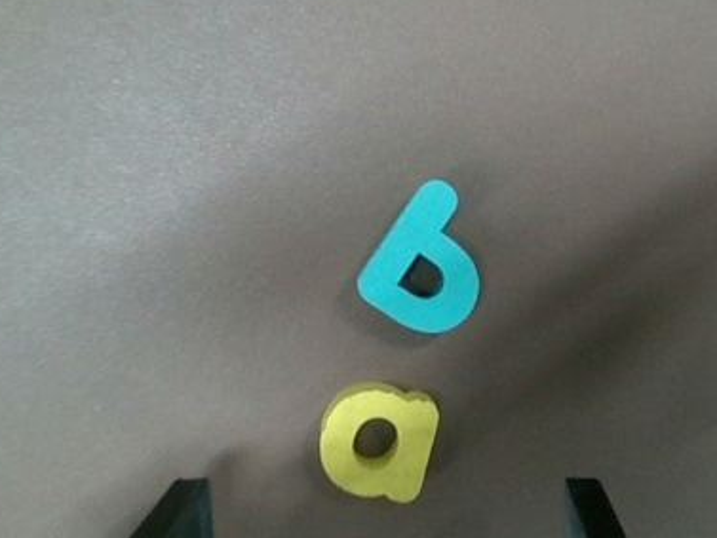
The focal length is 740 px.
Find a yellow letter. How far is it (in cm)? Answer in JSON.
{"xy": [392, 476], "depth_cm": 16.8}
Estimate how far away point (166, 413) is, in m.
0.17
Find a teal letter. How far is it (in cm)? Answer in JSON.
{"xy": [417, 238], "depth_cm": 16.6}
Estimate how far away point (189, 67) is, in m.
0.16
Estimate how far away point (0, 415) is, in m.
0.16
